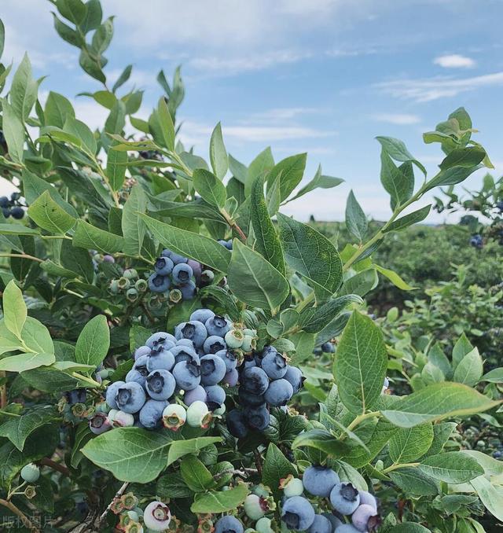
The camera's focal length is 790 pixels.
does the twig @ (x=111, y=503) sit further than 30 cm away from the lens yes
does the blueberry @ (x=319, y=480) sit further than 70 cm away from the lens no
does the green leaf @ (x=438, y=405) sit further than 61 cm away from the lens no
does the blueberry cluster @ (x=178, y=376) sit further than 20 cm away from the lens yes
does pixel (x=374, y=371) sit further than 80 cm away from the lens no
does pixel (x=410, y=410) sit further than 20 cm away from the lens yes
